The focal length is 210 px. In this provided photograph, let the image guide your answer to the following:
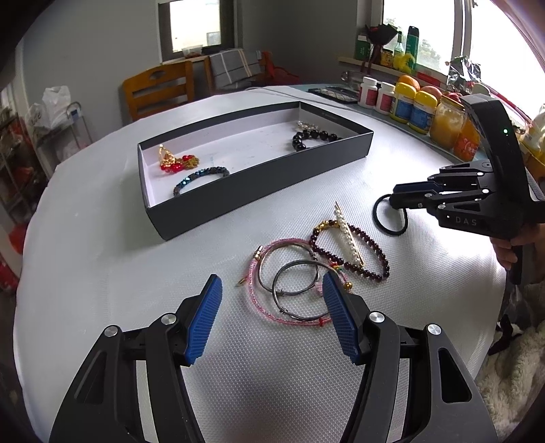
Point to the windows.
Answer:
[422, 37]

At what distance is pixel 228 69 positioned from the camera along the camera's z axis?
36.61 inches

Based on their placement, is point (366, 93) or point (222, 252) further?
point (366, 93)

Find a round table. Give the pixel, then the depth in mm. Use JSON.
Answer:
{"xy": [102, 272], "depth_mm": 147}

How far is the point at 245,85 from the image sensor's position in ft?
3.411

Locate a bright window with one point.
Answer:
(193, 25)

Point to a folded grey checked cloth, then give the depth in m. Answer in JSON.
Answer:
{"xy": [235, 66], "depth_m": 0.940}

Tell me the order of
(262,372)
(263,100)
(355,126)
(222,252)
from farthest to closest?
(263,100), (355,126), (222,252), (262,372)

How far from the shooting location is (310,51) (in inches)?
37.31

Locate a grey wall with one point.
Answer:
(85, 44)

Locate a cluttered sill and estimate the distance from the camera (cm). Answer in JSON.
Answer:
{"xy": [385, 64], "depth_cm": 67.2}

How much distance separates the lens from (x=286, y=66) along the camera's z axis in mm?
1105

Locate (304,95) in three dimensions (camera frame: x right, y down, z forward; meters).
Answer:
(0.093, -0.383, 0.529)

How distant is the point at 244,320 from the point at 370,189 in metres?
0.195

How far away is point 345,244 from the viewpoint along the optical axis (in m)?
0.172

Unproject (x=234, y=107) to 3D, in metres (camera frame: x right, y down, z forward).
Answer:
(-0.091, -0.280, 0.439)

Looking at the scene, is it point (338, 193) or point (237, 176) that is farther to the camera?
point (338, 193)

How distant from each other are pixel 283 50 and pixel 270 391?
62.97 inches

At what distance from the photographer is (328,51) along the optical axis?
86.8cm

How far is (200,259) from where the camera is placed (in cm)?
16.2

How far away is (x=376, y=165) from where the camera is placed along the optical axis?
0.266m

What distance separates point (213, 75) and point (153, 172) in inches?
41.01

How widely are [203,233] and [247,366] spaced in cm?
11.7
